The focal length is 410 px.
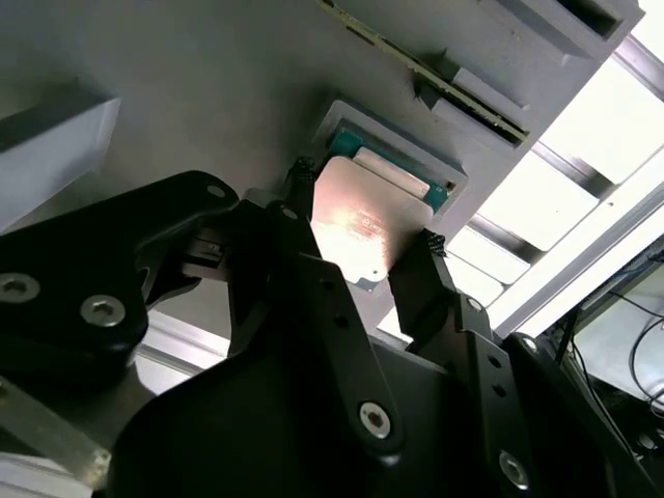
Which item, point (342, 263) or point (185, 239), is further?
point (342, 263)

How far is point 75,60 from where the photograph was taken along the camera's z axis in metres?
0.142

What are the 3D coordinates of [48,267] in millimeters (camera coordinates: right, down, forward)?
(-46, 3, 66)

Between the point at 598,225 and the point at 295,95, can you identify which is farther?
the point at 598,225

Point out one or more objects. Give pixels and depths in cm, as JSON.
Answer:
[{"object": "cpu", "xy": [363, 222], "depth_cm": 14.5}]

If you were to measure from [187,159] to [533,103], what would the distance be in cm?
13.0

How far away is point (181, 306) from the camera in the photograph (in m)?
0.202

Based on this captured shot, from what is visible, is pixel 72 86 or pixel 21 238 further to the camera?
pixel 72 86

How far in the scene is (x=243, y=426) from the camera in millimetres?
61

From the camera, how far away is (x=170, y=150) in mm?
159

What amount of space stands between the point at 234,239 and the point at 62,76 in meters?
0.101

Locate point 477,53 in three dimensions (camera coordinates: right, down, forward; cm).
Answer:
(4.9, -6.5, 13.7)

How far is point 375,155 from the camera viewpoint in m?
0.136

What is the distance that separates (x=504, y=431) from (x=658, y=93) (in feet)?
0.490

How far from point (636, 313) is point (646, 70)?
1242mm

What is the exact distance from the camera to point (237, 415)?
6.2 centimetres

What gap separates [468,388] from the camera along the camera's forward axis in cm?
8.3

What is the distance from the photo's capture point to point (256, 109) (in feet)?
0.490
